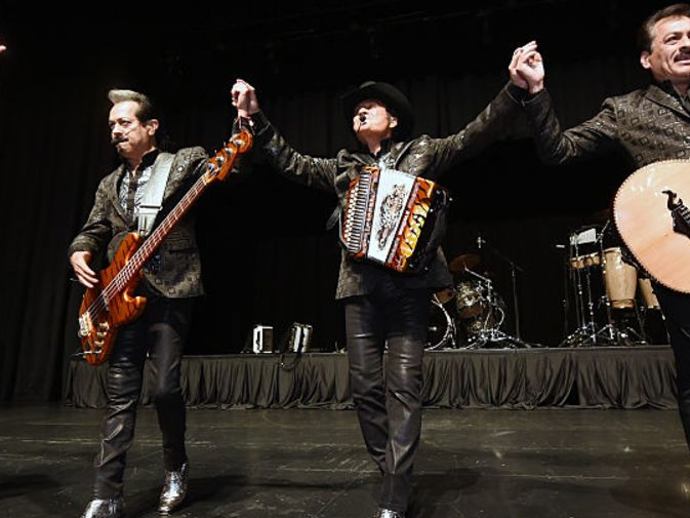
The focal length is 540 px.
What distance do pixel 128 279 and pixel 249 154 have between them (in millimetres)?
804

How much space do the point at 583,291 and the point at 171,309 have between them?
809 centimetres

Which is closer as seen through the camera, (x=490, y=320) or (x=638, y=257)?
(x=638, y=257)

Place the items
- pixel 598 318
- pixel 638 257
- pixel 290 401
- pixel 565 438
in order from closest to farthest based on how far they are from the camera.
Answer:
pixel 638 257 < pixel 565 438 < pixel 290 401 < pixel 598 318

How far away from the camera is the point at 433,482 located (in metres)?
2.89

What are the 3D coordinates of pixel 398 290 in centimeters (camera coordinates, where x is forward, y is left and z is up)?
(224, -23, -13)

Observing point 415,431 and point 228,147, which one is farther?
point 228,147

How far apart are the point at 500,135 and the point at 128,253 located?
5.68 ft

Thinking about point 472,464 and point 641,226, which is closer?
point 641,226

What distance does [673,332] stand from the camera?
6.22ft

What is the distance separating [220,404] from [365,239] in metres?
5.54

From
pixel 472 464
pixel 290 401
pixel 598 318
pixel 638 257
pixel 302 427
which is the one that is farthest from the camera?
pixel 598 318

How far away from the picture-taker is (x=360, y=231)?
2.21m

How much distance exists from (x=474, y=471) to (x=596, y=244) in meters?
5.52

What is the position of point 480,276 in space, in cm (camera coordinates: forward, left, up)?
(779, -201, -26)

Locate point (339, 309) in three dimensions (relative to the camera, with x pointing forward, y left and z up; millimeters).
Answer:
(11070, 68, -1032)

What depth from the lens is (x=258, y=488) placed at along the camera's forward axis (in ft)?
9.54

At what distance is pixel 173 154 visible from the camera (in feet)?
9.34

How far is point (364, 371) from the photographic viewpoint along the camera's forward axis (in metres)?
2.33

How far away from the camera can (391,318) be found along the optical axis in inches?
89.5

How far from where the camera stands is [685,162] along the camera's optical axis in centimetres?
180

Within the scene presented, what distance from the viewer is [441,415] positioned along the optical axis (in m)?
5.58

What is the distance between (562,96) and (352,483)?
22.1ft
